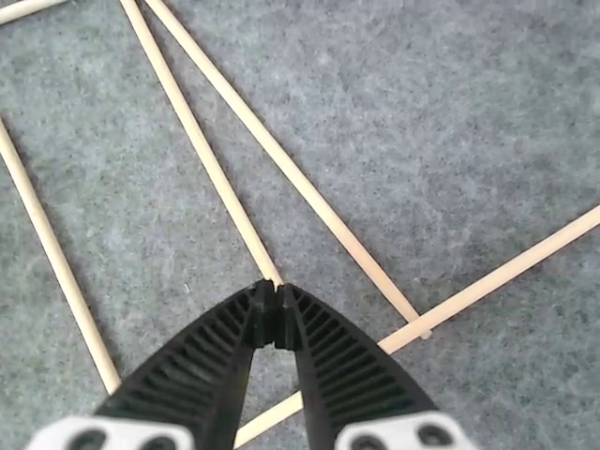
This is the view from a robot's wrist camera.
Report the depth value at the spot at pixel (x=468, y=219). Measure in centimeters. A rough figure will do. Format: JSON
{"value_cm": 16}
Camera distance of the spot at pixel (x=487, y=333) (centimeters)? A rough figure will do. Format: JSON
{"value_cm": 16}
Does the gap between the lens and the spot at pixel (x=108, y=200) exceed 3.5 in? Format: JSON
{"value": true}
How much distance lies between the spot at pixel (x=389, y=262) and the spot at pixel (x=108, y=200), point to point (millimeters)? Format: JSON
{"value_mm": 118}
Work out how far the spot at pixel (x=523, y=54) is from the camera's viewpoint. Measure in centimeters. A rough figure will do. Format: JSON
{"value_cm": 17}
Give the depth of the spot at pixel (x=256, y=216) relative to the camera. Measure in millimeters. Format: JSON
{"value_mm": 170}
